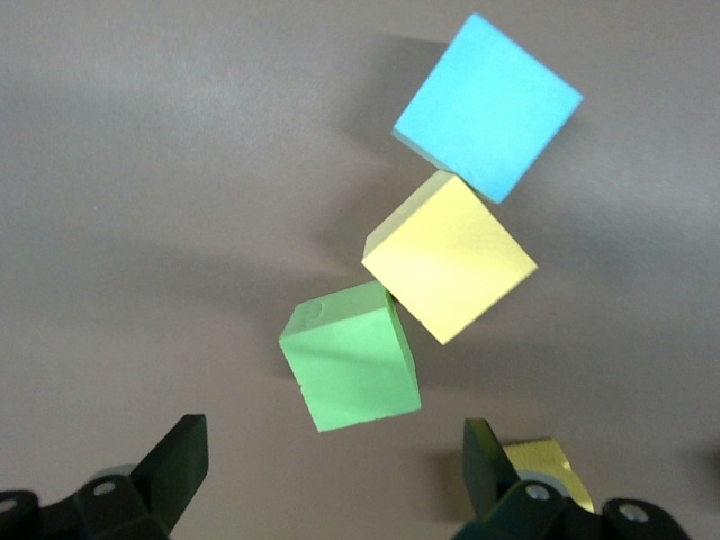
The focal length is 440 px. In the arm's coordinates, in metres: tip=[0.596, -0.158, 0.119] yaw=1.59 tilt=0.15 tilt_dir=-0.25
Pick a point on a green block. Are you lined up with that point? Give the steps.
Green block: at (350, 356)
Spot straight below the gripper: (348, 364)
Error right in the picture ≈ 0.001 m
Error up in the picture ≈ 0.005 m
Picture right, in the arm's axes = (cos(yaw), sin(yaw)) = (cos(1.59), sin(1.59)) = (-0.019, 1.000)
Picture up, in the arm's axes = (-sin(yaw), cos(yaw)) = (-1.000, -0.019)
Move = error right * picture right + error up * picture up = 0.001 * (-0.019, 1.000) + 0.005 * (-1.000, -0.019) = (-0.005, 0.001) m
Target = tip + move = (0.596, -0.158) + (-0.005, 0.001) = (0.591, -0.157) m
Distance to move = sqrt((-0.005)^2 + 0.001^2) = 0.005 m
Lined up (within 0.02 m)? 0.005 < 0.02, so yes
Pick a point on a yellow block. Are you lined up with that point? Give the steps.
Yellow block: at (450, 255)
Spot straight below the gripper: (348, 364)
Error right in the picture ≈ 0.050 m
Error up in the picture ≈ 0.059 m
Picture right, in the arm's axes = (cos(yaw), sin(yaw)) = (cos(1.59), sin(1.59)) = (-0.019, 1.000)
Picture up, in the arm's axes = (-sin(yaw), cos(yaw)) = (-1.000, -0.019)
Move = error right * picture right + error up * picture up = 0.050 * (-0.019, 1.000) + 0.059 * (-1.000, -0.019) = (-0.060, 0.049) m
Target = tip + move = (0.596, -0.158) + (-0.060, 0.049) = (0.536, -0.109) m
Distance to move = sqrt((-0.060)^2 + 0.049^2) = 0.077 m
Lined up (within 0.02 m)? 0.077 >= 0.02, so no
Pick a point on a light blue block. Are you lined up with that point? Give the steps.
Light blue block: at (488, 104)
Spot straight below the gripper: (348, 364)
Error right in the picture ≈ 0.065 m
Error up in the picture ≈ 0.127 m
Picture right, in the arm's axes = (cos(yaw), sin(yaw)) = (cos(1.59), sin(1.59)) = (-0.019, 1.000)
Picture up, in the arm's axes = (-sin(yaw), cos(yaw)) = (-1.000, -0.019)
Move = error right * picture right + error up * picture up = 0.065 * (-0.019, 1.000) + 0.127 * (-1.000, -0.019) = (-0.128, 0.063) m
Target = tip + move = (0.596, -0.158) + (-0.128, 0.063) = (0.468, -0.095) m
Distance to move = sqrt((-0.128)^2 + 0.063^2) = 0.143 m
Lined up (within 0.02 m)? 0.143 >= 0.02, so no
